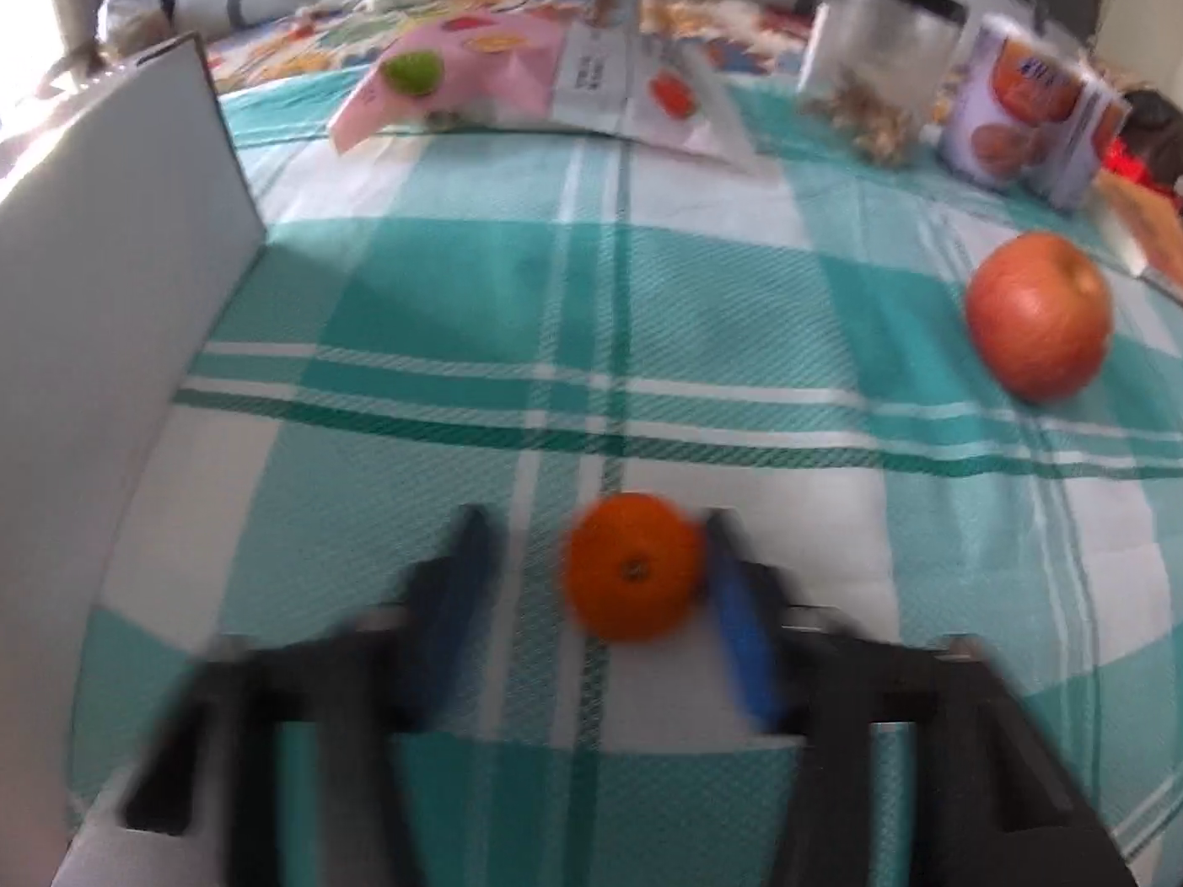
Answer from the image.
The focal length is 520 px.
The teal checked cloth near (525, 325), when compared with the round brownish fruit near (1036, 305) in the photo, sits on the left.
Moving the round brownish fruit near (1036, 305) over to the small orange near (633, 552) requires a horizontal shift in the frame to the left.
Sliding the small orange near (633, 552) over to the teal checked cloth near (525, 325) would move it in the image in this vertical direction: up.
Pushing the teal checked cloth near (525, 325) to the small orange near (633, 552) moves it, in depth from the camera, closer
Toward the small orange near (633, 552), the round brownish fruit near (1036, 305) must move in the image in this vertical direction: down.
